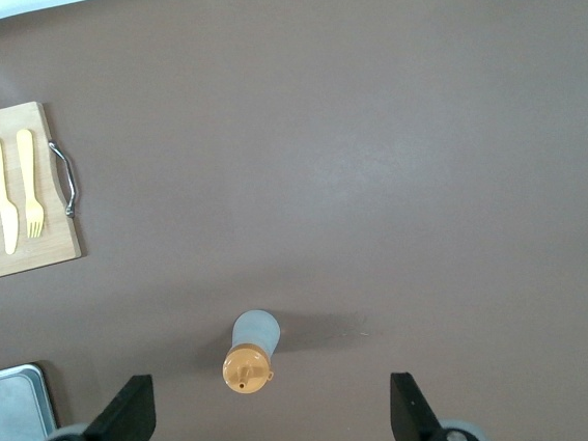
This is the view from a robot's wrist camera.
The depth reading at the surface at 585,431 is 598 millimetres.
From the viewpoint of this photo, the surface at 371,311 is 606 millimetres away.
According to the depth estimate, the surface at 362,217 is 603 millimetres from the camera.
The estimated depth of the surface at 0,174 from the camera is 600 millimetres.
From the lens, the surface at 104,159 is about 613 millimetres away.
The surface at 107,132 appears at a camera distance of 612 millimetres.
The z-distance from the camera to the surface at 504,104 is 593 millimetres.
